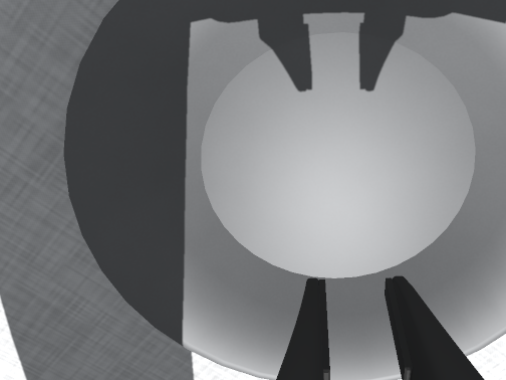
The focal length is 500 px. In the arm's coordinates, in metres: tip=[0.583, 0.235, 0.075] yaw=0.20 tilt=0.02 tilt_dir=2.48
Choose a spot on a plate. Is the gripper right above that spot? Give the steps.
Plate: pixel (339, 135)
Going straight down, the gripper lands at: (342, 178)
Gap right in the image ≈ -0.001 m
Gap up in the image ≈ 0.015 m
Image right, in the arm's axes = (cos(yaw), sin(yaw)) = (cos(0.20), sin(0.20)) = (0.980, 0.199)
Image up, in the arm's axes = (-sin(yaw), cos(yaw)) = (-0.199, 0.980)
Move = gap right × image right + gap up × image up = -0.001 × (0.980, 0.199) + 0.015 × (-0.199, 0.980) = (-0.004, 0.015) m
Target = tip + move = (0.583, 0.235) + (-0.004, 0.015) = (0.579, 0.250) m
Distance to move = √((-0.004)² + 0.015²) = 0.016 m
Lined up (within 0.02 m)? 0.016 < 0.02, so yes
